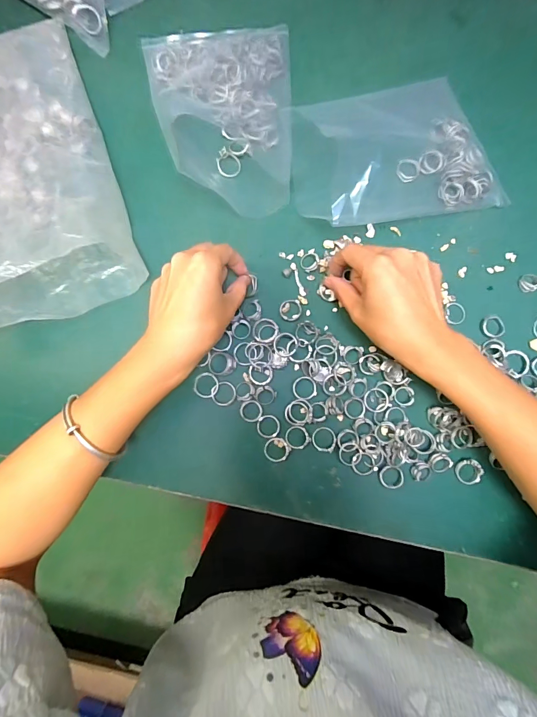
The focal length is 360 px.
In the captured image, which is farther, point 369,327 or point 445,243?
point 445,243

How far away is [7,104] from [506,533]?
23.74 inches

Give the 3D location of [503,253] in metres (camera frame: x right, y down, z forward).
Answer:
(0.232, -0.104, 0.357)

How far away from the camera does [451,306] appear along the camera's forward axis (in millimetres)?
347

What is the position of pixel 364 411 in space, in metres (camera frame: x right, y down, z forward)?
(0.088, 0.049, 0.332)

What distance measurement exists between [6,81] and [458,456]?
1.798ft

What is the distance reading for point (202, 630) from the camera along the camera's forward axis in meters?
0.31

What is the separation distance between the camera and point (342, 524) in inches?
12.70

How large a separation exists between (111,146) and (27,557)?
0.36 metres

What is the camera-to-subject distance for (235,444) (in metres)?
0.33

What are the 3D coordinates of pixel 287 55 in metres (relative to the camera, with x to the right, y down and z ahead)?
(0.019, -0.302, 0.364)

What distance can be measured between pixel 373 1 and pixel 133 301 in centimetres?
39.0

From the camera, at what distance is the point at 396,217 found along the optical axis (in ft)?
1.17

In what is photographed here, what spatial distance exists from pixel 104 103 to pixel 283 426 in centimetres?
36.2

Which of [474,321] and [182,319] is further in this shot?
[474,321]

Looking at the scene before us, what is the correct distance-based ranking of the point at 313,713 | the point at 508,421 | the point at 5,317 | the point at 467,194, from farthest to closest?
the point at 467,194
the point at 5,317
the point at 508,421
the point at 313,713

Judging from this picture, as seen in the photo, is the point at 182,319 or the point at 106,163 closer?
the point at 182,319

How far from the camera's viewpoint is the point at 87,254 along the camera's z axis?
0.35 m

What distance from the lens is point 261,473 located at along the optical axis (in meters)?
0.33

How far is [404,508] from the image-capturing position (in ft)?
1.06

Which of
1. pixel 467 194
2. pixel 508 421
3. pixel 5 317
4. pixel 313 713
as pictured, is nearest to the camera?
pixel 313 713

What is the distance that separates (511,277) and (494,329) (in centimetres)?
5.6

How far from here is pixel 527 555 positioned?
1.058 feet
